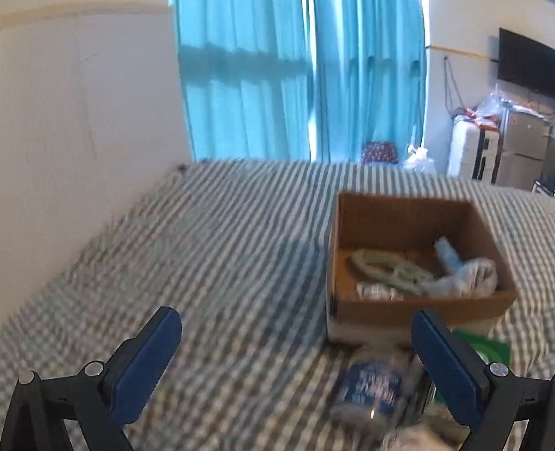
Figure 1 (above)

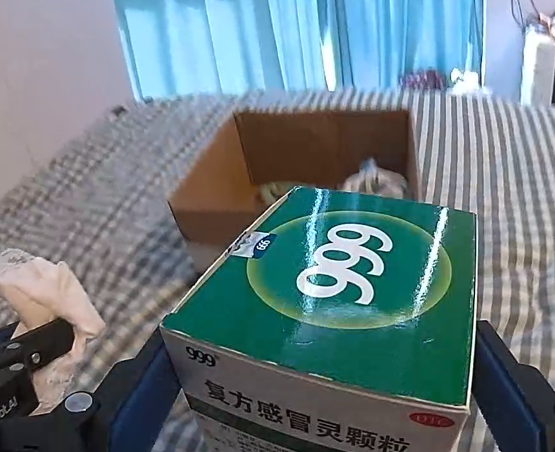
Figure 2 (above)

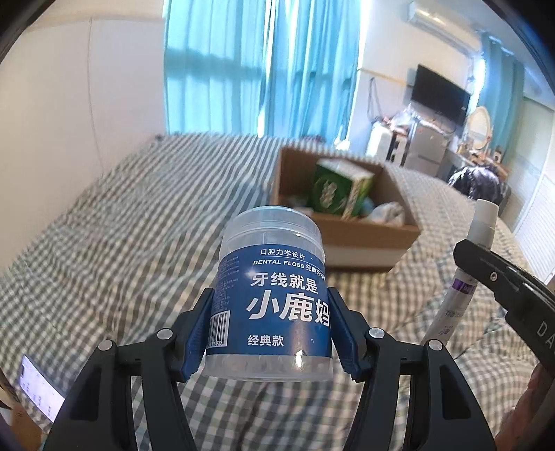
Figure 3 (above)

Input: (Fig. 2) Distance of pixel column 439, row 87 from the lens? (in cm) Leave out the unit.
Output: 203.0
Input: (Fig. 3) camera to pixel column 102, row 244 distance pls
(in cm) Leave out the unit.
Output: 30.2
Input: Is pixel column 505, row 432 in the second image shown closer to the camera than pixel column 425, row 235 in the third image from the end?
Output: Yes
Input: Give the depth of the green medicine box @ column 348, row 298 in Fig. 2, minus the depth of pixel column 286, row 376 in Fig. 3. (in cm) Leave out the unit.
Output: 3.5
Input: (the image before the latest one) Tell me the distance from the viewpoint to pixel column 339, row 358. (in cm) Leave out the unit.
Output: 8.3
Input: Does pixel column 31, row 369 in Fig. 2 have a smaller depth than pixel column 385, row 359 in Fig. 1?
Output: Yes
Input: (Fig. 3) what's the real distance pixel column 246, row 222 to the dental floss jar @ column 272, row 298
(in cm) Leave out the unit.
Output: 4.5
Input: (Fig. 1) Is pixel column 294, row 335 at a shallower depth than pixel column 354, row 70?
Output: Yes
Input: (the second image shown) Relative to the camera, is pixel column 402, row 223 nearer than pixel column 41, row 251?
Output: Yes
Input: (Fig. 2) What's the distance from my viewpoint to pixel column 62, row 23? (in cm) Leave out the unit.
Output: 67.2
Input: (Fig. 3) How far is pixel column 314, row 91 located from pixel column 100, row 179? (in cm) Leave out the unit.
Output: 217.3
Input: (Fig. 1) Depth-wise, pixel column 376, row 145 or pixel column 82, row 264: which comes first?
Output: pixel column 82, row 264
